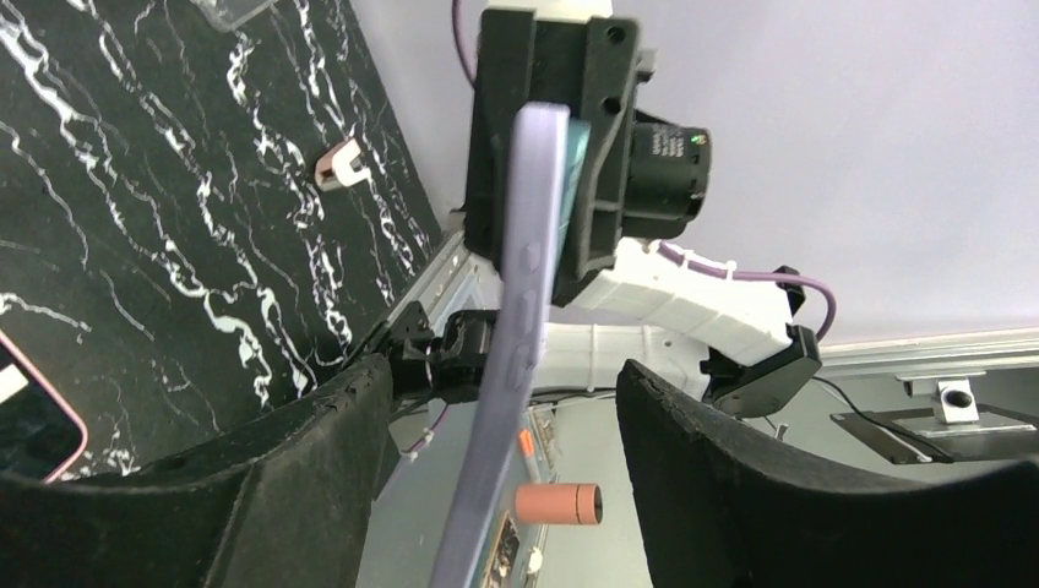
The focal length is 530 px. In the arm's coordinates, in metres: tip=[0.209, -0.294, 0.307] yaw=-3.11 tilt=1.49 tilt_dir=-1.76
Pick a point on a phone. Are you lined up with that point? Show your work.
Phone: pixel (41, 423)
Going straight down, the gripper lands: left of the image
Error right in the image ≈ 0.034 m
Error up in the image ≈ 0.014 m
Image right, in the arm's axes = (cos(yaw), sin(yaw)) = (cos(-3.11), sin(-3.11)) = (-1.000, -0.032)
Image up, in the arm's axes = (-sin(yaw), cos(yaw)) = (0.032, -1.000)
Move = error right × image right + error up × image up = 0.034 × (-1.000, -0.032) + 0.014 × (0.032, -1.000) = (-0.034, -0.015) m
Goal = tip + move = (0.209, -0.294) + (-0.034, -0.015) = (0.175, -0.309) m
Distance to move = √((-0.034)² + (-0.015)²) = 0.037 m
Lined up (within 0.02 m)? 0.037 ≥ 0.02, so no
